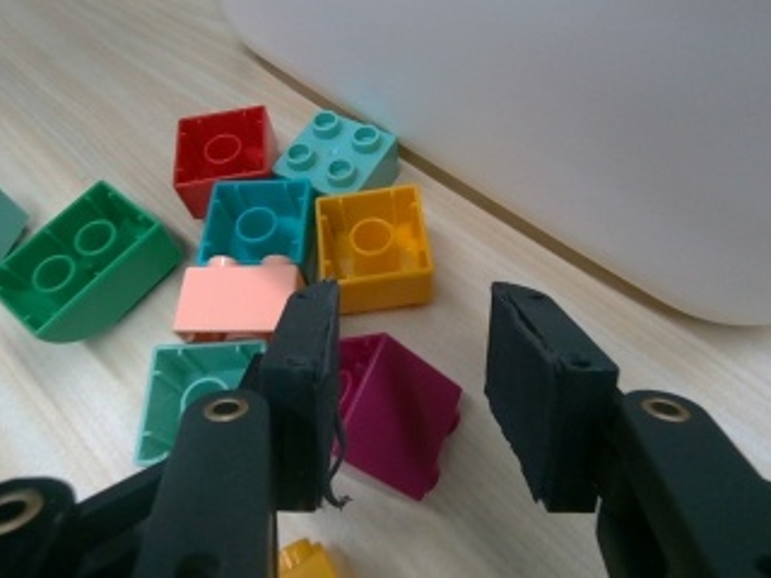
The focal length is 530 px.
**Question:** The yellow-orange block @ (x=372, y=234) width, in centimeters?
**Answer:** About 3.2 cm across.

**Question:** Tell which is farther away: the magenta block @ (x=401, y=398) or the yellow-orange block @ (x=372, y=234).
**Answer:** Farther: the yellow-orange block

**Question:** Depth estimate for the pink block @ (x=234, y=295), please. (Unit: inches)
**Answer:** The pink block @ (x=234, y=295) sits about 5.4 in away.

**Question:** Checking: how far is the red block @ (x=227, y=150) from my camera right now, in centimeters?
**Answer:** Around 18.3 cm.

